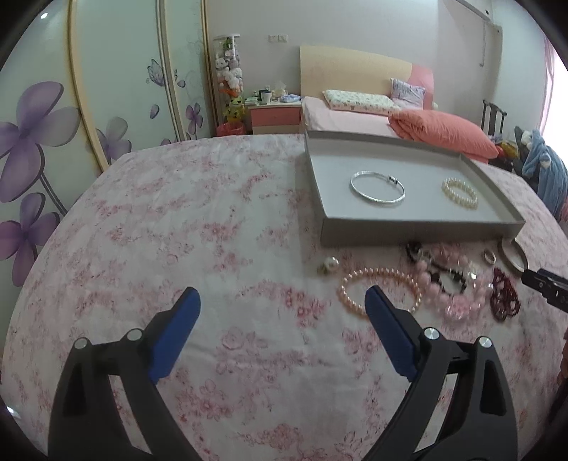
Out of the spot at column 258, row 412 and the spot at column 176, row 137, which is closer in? The spot at column 258, row 412 is nearer the lens.
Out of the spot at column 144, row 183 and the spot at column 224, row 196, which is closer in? The spot at column 224, row 196 is nearer the lens.
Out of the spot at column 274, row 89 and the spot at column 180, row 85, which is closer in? The spot at column 180, row 85 is nearer the lens.
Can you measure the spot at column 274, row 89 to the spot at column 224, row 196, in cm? Around 204.8 cm.
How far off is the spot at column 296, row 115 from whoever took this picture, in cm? 171.7 cm, roughly.
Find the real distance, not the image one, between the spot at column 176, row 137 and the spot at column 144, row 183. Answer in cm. The distance is about 127.6 cm.
